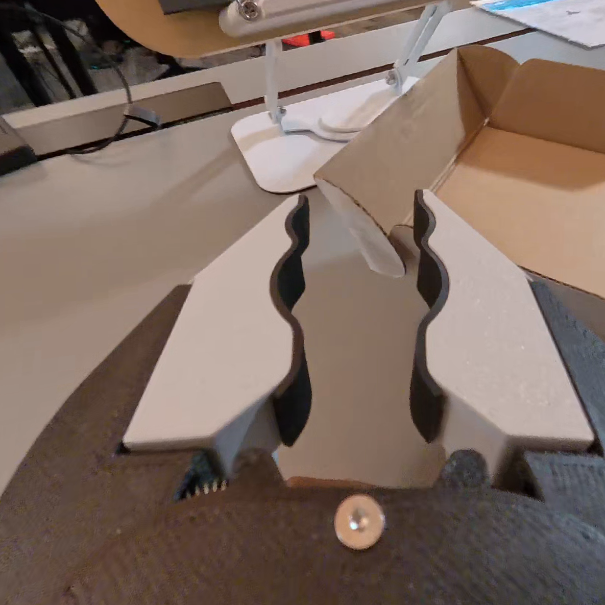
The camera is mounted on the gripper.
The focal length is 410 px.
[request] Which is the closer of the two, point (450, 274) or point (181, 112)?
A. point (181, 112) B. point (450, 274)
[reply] B
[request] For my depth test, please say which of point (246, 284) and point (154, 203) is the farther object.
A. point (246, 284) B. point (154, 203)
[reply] B
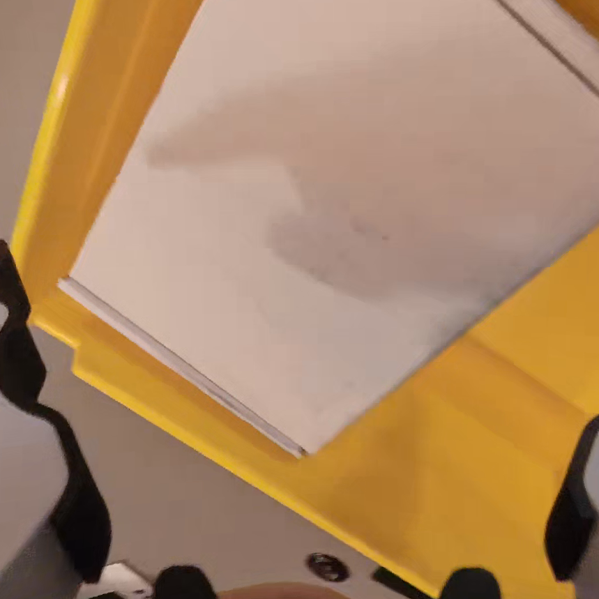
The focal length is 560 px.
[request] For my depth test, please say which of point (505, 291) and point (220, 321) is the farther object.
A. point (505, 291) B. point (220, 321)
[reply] B
